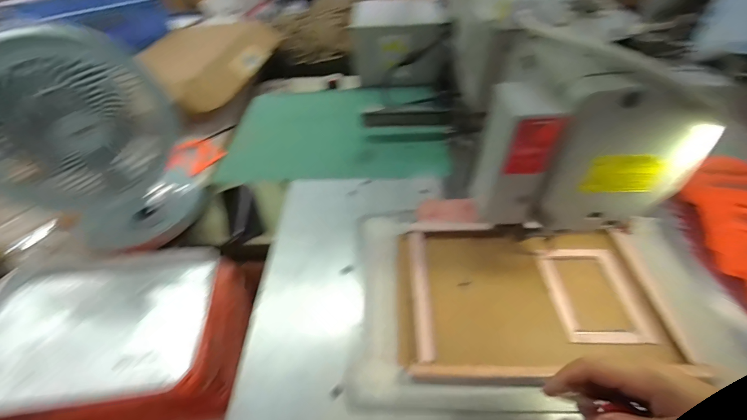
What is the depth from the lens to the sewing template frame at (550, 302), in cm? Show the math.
Edges: (398, 350), (679, 350)
Actual size parallel to the image plane ≈ 33.7 cm
Apparent size = 679 − 398 = 281 px
Focal length ≈ 340 px
Depth = focal length × actual size ÷ apparent size = 340 × 33.7 ÷ 281 = 40.8 cm
